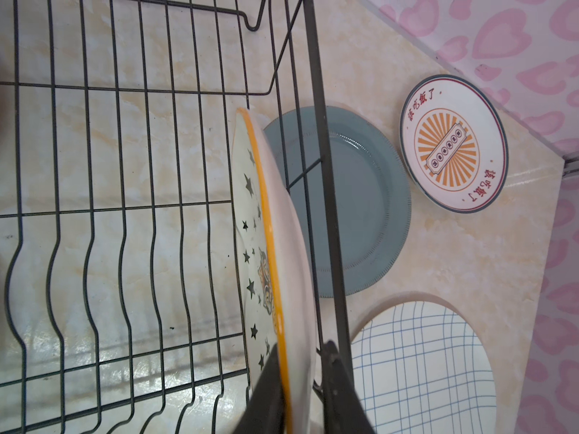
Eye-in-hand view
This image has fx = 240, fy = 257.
- measured distance the sunburst plate located at x=452, y=143 to the grid plate located at x=424, y=368: 31.3 centimetres
- camera range to point x=118, y=147: 26.9 centimetres
- dist point x=28, y=347 to the grey-blue plate located at x=364, y=210: 37.1 centimetres
- deeper of the grid plate located at x=424, y=368 and the sunburst plate located at x=452, y=143: the sunburst plate
- range point x=247, y=377 to point x=418, y=178: 32.9 centimetres
